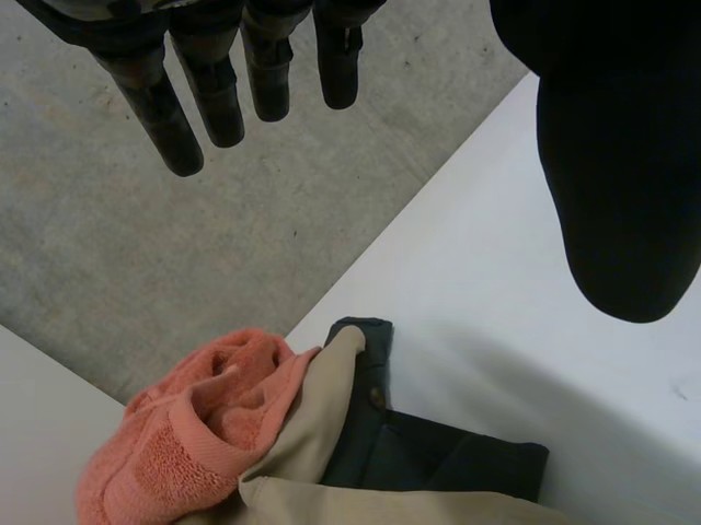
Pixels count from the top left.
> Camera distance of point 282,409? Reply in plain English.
Seen from the camera, point 282,409 lies at a depth of 26.2 cm.
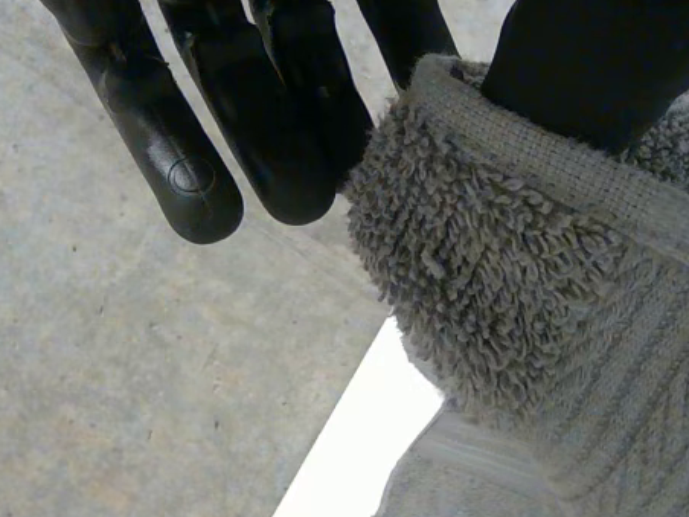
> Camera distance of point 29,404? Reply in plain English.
Seen from the camera, point 29,404 lies at a depth of 58.6 cm.
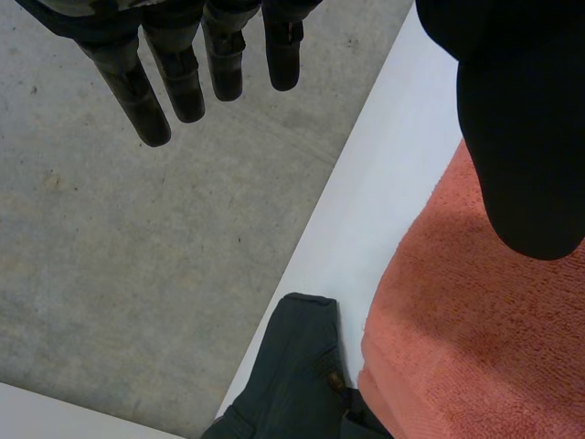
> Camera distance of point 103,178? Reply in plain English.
Seen from the camera, point 103,178 lies at a depth of 58.3 cm.
